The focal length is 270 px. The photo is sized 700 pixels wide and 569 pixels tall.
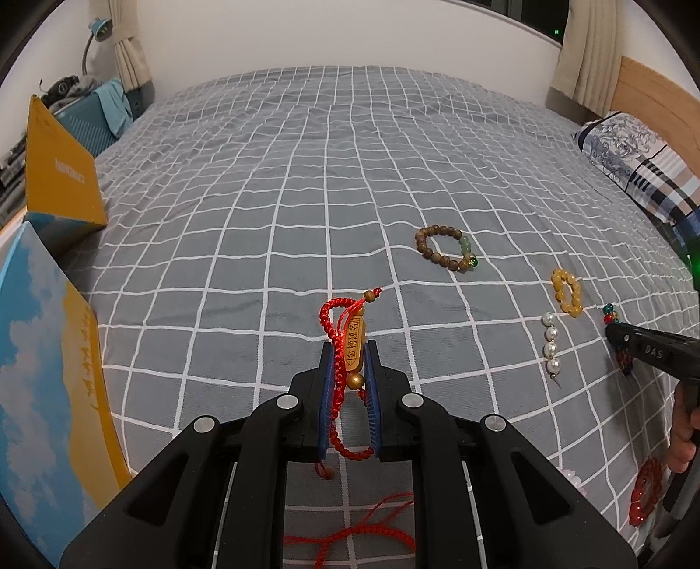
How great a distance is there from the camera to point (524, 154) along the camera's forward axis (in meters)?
0.47

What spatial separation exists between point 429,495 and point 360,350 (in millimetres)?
75

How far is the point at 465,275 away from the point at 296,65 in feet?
3.28

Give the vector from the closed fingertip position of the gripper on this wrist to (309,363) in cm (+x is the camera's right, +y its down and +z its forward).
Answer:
(-2.4, 1.2, 3.0)

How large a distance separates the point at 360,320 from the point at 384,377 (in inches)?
1.42

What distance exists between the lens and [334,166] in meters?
0.34

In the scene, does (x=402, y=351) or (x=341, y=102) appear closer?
(x=402, y=351)

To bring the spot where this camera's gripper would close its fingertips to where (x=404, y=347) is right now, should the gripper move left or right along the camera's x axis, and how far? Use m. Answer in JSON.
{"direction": "right", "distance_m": 0.036}

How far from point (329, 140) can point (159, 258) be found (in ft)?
1.13

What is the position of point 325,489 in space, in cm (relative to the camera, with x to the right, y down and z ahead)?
(-1.2, 10.9, 11.6)

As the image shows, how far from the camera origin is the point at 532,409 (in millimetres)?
137

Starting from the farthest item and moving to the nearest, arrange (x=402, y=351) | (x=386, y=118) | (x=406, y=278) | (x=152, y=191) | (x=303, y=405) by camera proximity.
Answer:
(x=386, y=118), (x=152, y=191), (x=406, y=278), (x=402, y=351), (x=303, y=405)

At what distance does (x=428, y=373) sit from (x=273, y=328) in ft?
0.34

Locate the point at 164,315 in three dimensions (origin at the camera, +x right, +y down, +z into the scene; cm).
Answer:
(-14.0, 2.1, 17.0)

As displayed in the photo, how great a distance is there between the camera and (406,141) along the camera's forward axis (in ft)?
1.41

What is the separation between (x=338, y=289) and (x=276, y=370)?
0.242 ft

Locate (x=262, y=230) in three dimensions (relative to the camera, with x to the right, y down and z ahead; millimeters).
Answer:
(-79, -53, 236)

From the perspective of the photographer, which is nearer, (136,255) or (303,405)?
(303,405)

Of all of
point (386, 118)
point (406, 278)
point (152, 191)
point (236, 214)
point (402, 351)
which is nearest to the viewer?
point (402, 351)

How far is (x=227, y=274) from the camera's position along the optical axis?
20.0cm

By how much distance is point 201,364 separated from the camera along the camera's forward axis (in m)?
0.15

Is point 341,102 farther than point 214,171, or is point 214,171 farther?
point 341,102

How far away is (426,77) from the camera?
0.69 meters

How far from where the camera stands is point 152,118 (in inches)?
22.69

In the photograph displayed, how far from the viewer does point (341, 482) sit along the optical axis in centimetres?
11.9

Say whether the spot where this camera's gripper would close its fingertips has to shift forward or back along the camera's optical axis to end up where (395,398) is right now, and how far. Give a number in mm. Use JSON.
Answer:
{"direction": "back", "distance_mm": 48}

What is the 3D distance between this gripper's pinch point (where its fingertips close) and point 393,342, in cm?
4.8
